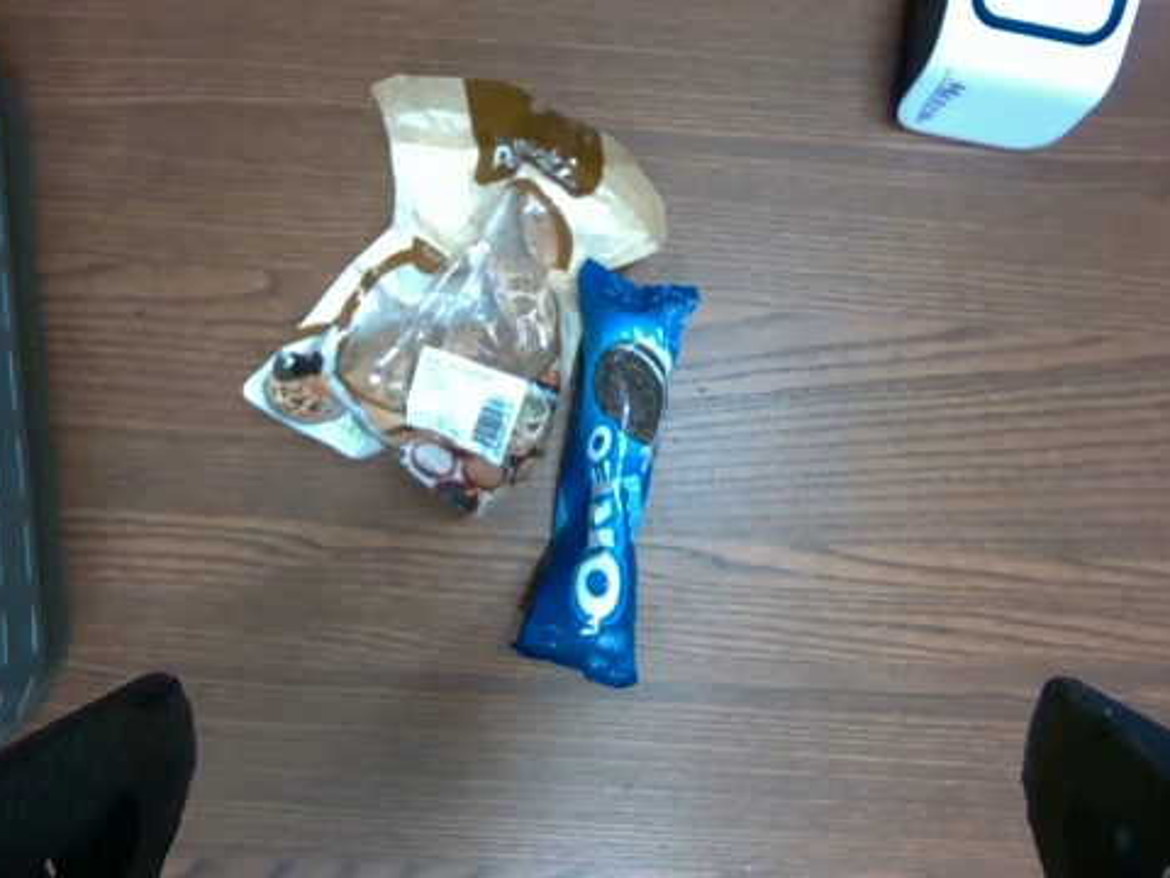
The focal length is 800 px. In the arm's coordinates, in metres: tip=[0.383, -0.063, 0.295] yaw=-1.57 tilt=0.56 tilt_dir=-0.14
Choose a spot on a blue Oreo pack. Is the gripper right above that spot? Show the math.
Blue Oreo pack: pixel (581, 620)
Spot straight below the gripper: (540, 565)
Gap right in the image ≈ 0.018 m
Gap up in the image ≈ -0.022 m
Image right, in the arm's axes = (cos(yaw), sin(yaw)) = (cos(-1.57), sin(-1.57)) = (0.001, -1.000)
Image up, in the arm's axes = (-sin(yaw), cos(yaw)) = (1.000, 0.001)
Move = gap right · image right + gap up · image up = 0.018 · (0.001, -1.000) + (-0.022) · (1.000, 0.001) = (-0.022, -0.018) m
Target = tip + move = (0.383, -0.063) + (-0.022, -0.018) = (0.361, -0.081) m
Length of the move = √((-0.022)² + (-0.018)²) = 0.028 m
Lined up (within 0.02 m)? 0.028 ≥ 0.02, so no
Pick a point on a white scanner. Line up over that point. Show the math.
White scanner: pixel (1015, 59)
Spot straight below the gripper: (540, 565)
Gap right in the image ≈ 0.216 m
Gap up in the image ≈ 0.240 m
Image right, in the arm's axes = (cos(yaw), sin(yaw)) = (cos(-1.57), sin(-1.57)) = (0.001, -1.000)
Image up, in the arm's axes = (-sin(yaw), cos(yaw)) = (1.000, 0.001)
Move = gap right · image right + gap up · image up = 0.216 · (0.001, -1.000) + 0.240 · (1.000, 0.001) = (0.240, -0.216) m
Target = tip + move = (0.383, -0.063) + (0.240, -0.216) = (0.623, -0.279) m
Length of the move = √(0.240² + (-0.216)²) = 0.323 m
Lined up before the move (within 0.02 m)? 0.323 ≥ 0.02, so no
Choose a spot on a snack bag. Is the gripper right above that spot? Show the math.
Snack bag: pixel (527, 196)
Spot straight below the gripper: (540, 565)
Gap right in the image ≈ -0.010 m
Gap up in the image ≈ 0.172 m
Image right, in the arm's axes = (cos(yaw), sin(yaw)) = (cos(-1.57), sin(-1.57)) = (0.001, -1.000)
Image up, in the arm's axes = (-sin(yaw), cos(yaw)) = (1.000, 0.001)
Move = gap right · image right + gap up · image up = -0.010 · (0.001, -1.000) + 0.172 · (1.000, 0.001) = (0.172, 0.010) m
Target = tip + move = (0.383, -0.063) + (0.172, 0.010) = (0.555, -0.053) m
Length of the move = √(0.172² + 0.010²) = 0.172 m
Lined up (within 0.02 m)? 0.172 ≥ 0.02, so no
